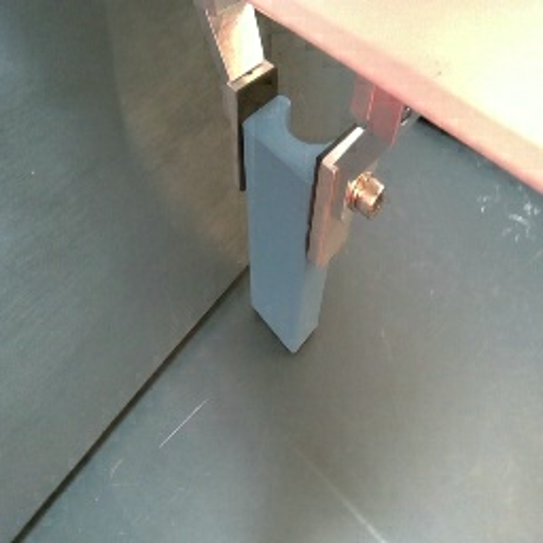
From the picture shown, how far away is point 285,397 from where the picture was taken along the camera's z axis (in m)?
0.19

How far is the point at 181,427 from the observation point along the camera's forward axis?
183mm

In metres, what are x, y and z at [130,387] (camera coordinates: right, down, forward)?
(-0.074, 0.047, 0.183)

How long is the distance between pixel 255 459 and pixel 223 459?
1.7cm

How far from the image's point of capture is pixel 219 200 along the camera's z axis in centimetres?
21.3

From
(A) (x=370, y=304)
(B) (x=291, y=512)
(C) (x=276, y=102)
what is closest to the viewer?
(C) (x=276, y=102)

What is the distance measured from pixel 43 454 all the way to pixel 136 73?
158 mm

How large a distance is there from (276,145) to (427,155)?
213 millimetres

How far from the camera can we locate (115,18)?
18.0 cm

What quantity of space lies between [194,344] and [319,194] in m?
0.12

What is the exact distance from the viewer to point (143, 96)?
18.8 centimetres

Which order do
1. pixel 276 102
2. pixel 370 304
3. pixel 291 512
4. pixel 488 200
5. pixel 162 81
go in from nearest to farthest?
pixel 276 102, pixel 291 512, pixel 162 81, pixel 370 304, pixel 488 200

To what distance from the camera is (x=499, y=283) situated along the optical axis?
0.726 feet

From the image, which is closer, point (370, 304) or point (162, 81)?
point (162, 81)

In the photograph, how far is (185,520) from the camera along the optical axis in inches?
6.36

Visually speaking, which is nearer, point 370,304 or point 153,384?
point 153,384

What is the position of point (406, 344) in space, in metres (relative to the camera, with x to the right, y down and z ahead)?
(0.086, 0.032, 0.202)

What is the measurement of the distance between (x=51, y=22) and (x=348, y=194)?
162mm

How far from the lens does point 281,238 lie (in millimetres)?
149

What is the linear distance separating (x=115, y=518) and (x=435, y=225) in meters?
0.25

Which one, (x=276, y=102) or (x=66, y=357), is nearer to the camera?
(x=276, y=102)

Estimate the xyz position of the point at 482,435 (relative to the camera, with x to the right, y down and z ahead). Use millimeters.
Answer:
(116, 65, 176)

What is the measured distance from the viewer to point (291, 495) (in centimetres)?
16.6
